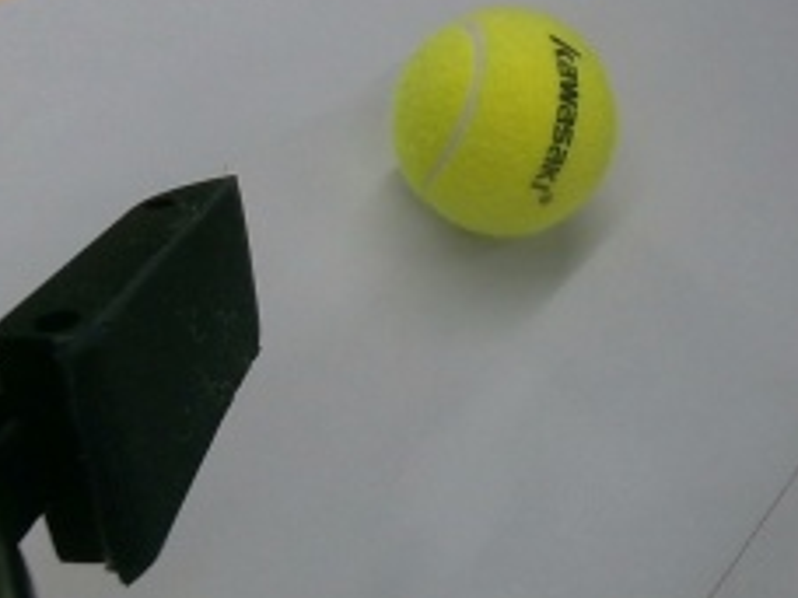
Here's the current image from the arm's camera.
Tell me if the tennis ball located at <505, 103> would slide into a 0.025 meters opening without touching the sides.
No

